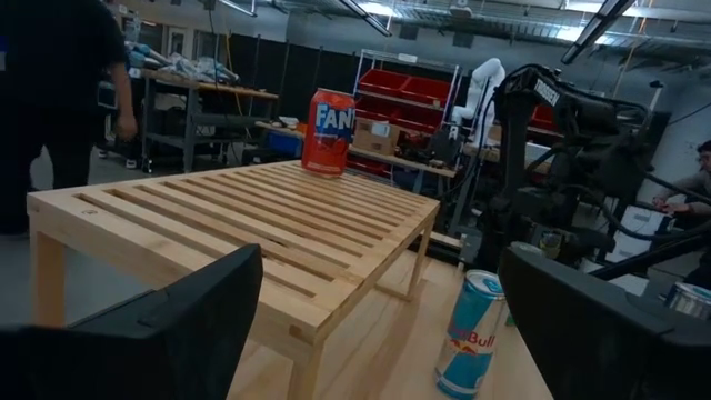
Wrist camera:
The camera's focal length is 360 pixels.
<question>Sideways distance, fingertips to the red can @ (331, 112), in inches?</question>
<answer>1.9 inches to the left</answer>
<question>Forward distance along the gripper's pointing direction, fingertips to the red can @ (331, 112), in inches?</question>
<answer>16.3 inches</answer>
